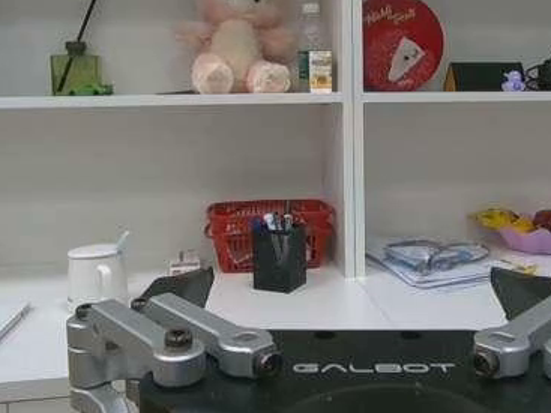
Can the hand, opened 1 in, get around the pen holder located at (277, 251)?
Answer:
No.
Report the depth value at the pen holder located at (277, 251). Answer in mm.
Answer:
The camera is 993 mm from the pen holder located at (277, 251).
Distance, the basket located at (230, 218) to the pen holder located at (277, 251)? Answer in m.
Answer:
Straight line: 0.139 m.
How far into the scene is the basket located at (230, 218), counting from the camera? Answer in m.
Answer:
About 1.086 m from the camera.
